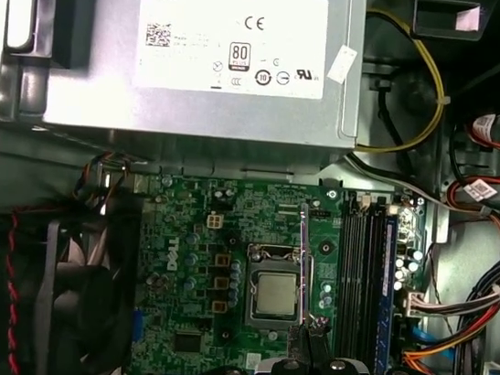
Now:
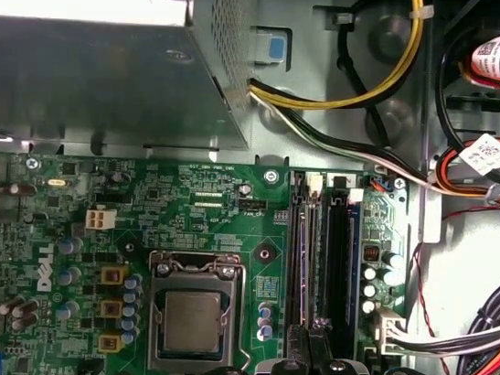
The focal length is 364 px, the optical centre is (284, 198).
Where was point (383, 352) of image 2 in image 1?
[408, 315]
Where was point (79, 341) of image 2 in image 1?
[195, 305]
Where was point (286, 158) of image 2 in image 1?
[341, 181]
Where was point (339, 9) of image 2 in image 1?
[380, 75]
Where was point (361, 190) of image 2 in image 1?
[396, 206]
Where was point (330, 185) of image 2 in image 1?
[373, 201]
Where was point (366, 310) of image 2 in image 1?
[396, 288]
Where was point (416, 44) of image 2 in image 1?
[438, 118]
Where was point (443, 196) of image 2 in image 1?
[450, 211]
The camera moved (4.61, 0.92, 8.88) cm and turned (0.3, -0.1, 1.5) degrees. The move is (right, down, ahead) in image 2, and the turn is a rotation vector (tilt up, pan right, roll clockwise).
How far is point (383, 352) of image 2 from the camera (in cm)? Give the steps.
Match in image 1: (408, 315)
Lens distortion: small
Corrected for the turn = (408, 315) rotated by (-0.3, 0.1, -1.5) degrees = (412, 314)
Parallax in y = 314 - 352 = -38 px
Pixels from centre = 314 - 198 = 116 px
Depth = (focal length * move down - pixels from centre * move ahead) / parallax = (364 * 0.92 - 116 * 8.88) / (-38) = (334.88 - 1030.08) / (-38) = -695.2 / (-38) = 18.3 cm
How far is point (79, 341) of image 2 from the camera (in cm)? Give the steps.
Match in image 1: (195, 305)
Lens distortion: small
Corrected for the turn = (195, 305) rotated by (-0.3, 0.1, -1.5) degrees = (198, 309)
Parallax in x = 198 - 79 = 119 px
Pixels from centre = 198 - 284 = -86 px
Depth = (focal length * move right - pixels from centre * move ahead) / parallax = (364 * 4.61 - (-86) * 8.88) / 119 = (1678.04 - (-763.68)) / 119 = 2441.72 / 119 = 20.5 cm
